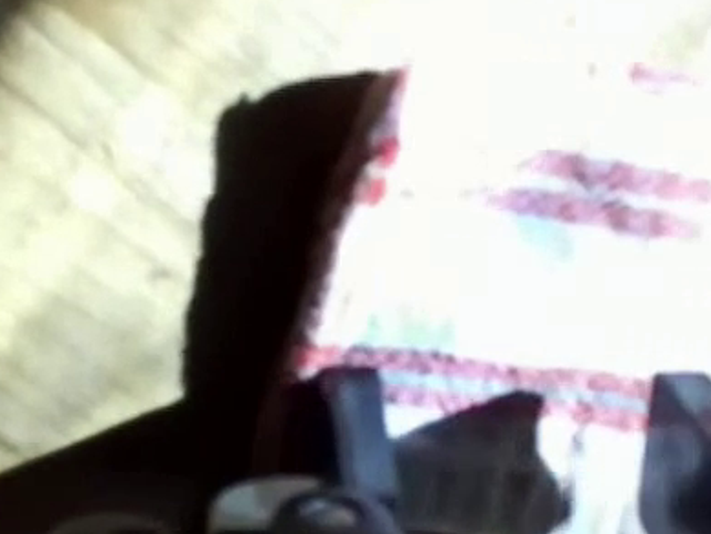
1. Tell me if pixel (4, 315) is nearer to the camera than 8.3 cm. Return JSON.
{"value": false}
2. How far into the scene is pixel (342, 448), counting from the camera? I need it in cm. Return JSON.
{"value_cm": 14}
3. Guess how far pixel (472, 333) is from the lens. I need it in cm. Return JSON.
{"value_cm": 17}
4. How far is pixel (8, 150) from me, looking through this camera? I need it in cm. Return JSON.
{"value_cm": 15}
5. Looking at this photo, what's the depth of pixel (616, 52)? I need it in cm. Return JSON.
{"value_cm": 17}
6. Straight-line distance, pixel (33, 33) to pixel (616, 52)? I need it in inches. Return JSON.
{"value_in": 3}
